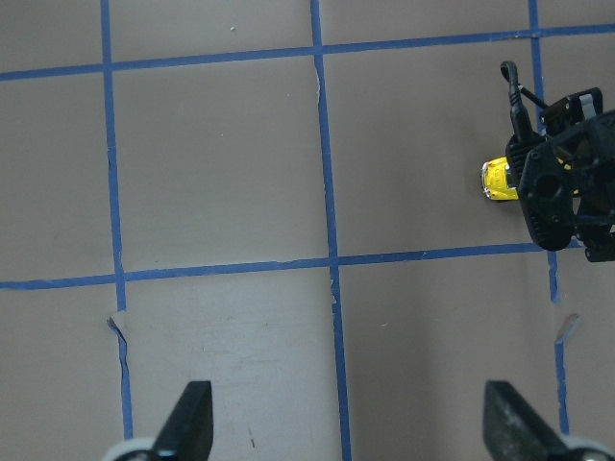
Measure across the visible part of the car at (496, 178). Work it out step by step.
Real size ≈ 4.6 cm
Opposite edges: (493, 159), (501, 201)
Size in the image = √((501 − 493)² + (201 − 159)²) = 43 px
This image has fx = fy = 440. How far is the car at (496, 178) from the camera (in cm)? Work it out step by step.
Depth = focal length × real size / size in the image = 440 × 4.6 / 43 = 47.1 cm
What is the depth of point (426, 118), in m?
0.501
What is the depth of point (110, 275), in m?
0.504
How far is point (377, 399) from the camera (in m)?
0.495
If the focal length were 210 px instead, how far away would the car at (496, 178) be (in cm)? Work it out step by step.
Depth = focal length × real size / size in the image = 210 × 4.6 / 43 = 22.5 cm
